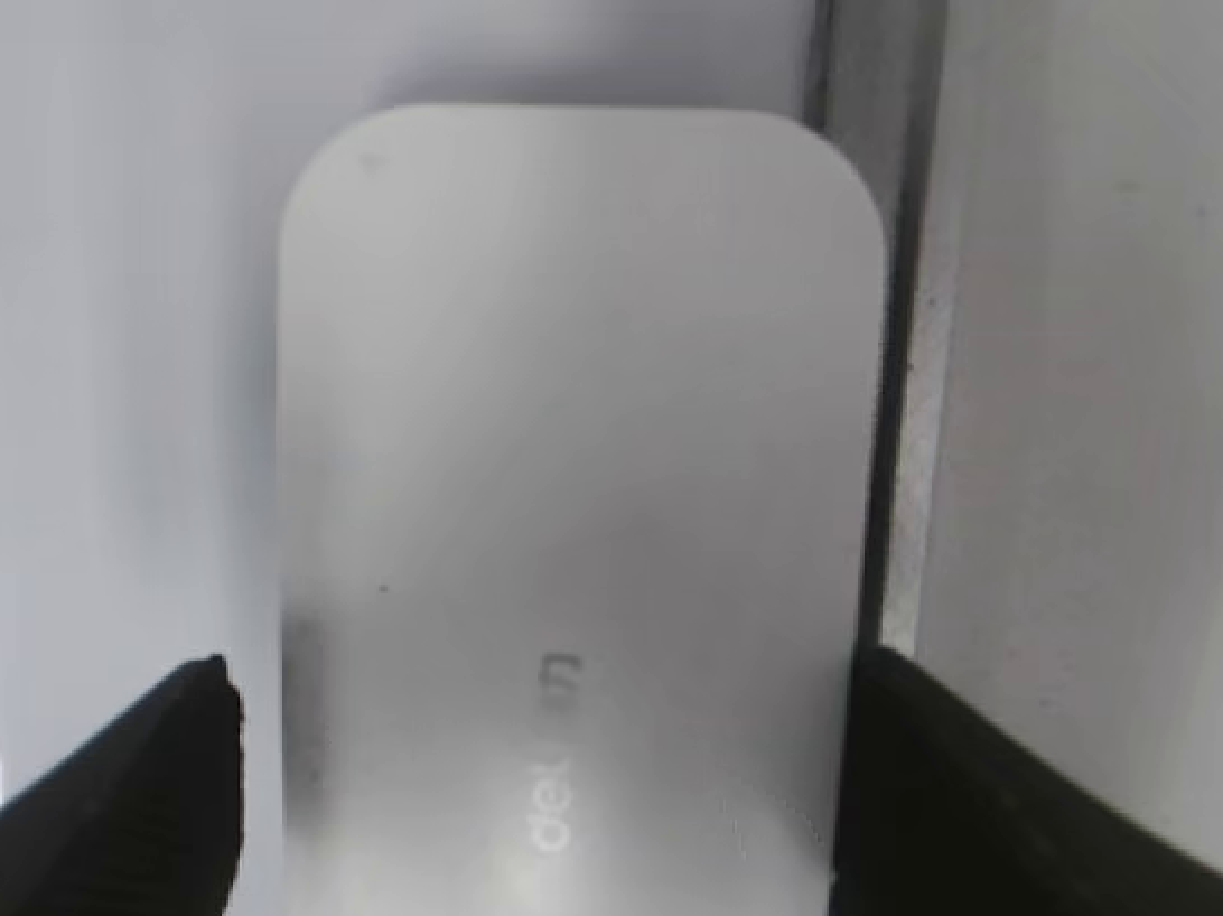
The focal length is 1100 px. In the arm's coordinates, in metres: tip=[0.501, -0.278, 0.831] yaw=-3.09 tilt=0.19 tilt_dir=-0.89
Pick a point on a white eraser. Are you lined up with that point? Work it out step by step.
White eraser: pixel (574, 449)
Going straight down, the gripper lands at: (532, 726)
Gap right in the picture ≈ 0.004 m
Gap up in the picture ≈ 0.032 m
Picture right, in the arm's axes = (cos(yaw), sin(yaw)) = (cos(-3.09), sin(-3.09)) = (-0.999, -0.052)
Picture up, in the arm's axes = (-sin(yaw), cos(yaw)) = (0.052, -0.999)
Move = gap right × picture right + gap up × picture up = 0.004 × (-0.999, -0.052) + 0.032 × (0.052, -0.999) = (-0.002, -0.032) m
Target = tip + move = (0.501, -0.278) + (-0.002, -0.032) = (0.499, -0.310) m
Length of the move = √((-0.002)² + (-0.032)²) = 0.032 m
Lined up (within 0.02 m)? 0.032 ≥ 0.02, so no
